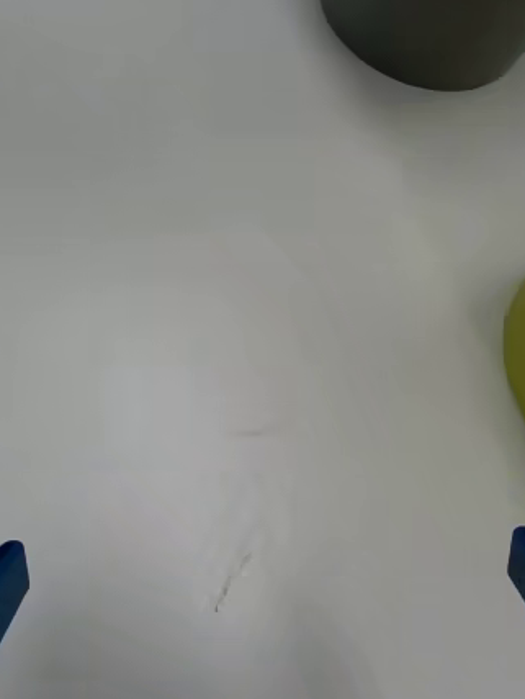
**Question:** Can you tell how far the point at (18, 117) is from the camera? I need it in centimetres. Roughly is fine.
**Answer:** 37 cm

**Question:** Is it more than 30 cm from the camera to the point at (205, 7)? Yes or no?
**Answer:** yes

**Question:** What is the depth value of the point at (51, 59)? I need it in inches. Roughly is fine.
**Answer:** 15 in

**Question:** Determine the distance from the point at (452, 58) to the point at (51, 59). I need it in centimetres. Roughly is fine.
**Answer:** 25 cm

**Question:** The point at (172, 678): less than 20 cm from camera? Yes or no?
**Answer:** no

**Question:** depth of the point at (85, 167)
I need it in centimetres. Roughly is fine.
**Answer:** 36 cm

